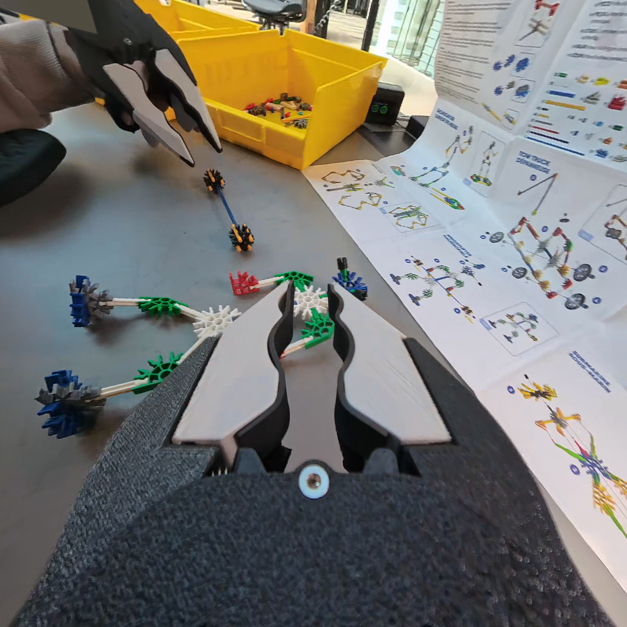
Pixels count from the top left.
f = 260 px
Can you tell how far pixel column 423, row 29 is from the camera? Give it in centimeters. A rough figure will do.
405 centimeters.
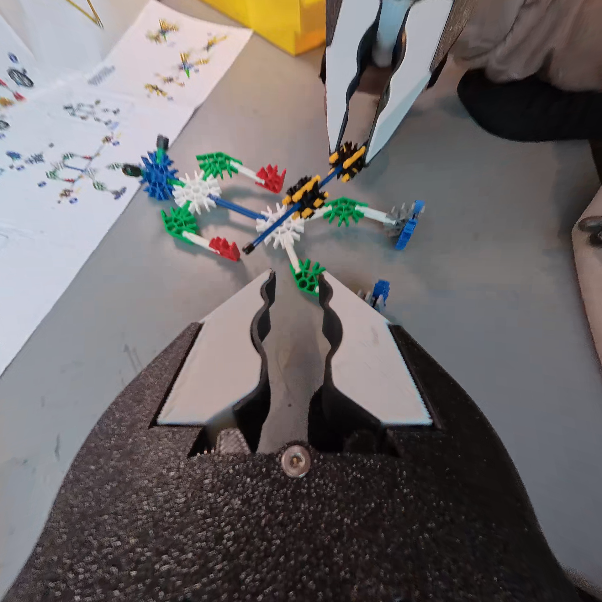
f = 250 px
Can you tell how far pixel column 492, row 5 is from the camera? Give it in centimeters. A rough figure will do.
21 centimeters.
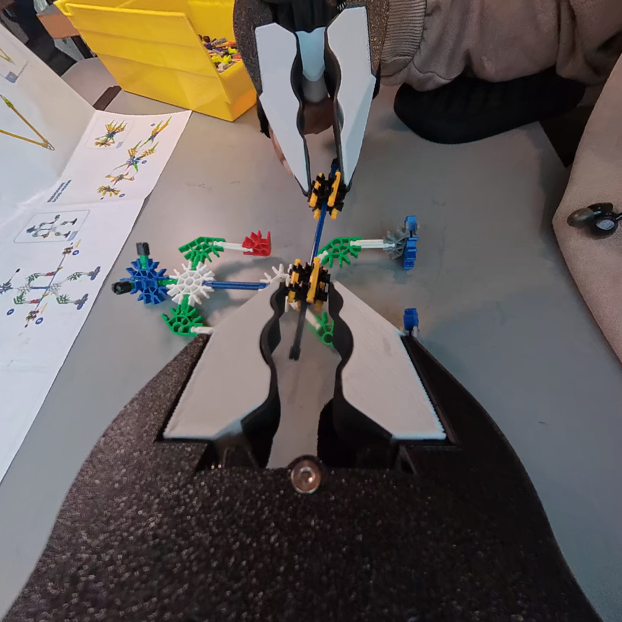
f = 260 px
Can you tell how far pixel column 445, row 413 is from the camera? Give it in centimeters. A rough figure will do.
7 centimeters.
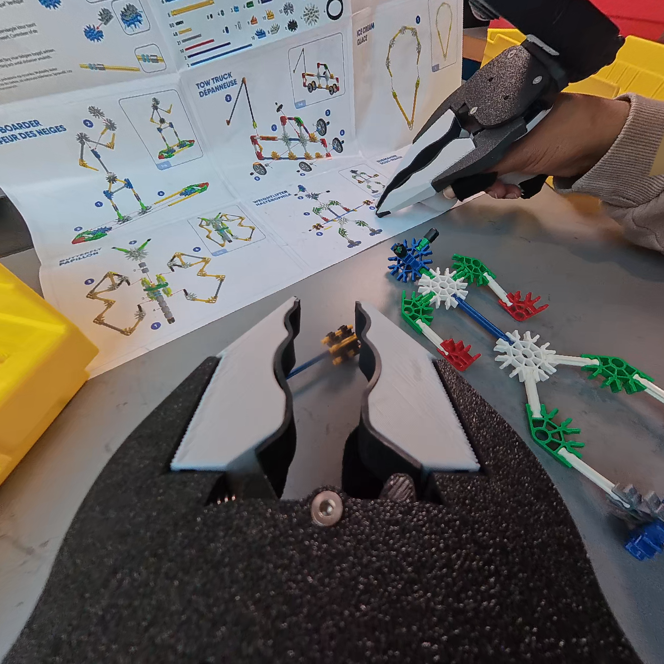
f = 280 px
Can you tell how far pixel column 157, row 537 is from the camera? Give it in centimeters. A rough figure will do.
5 centimeters.
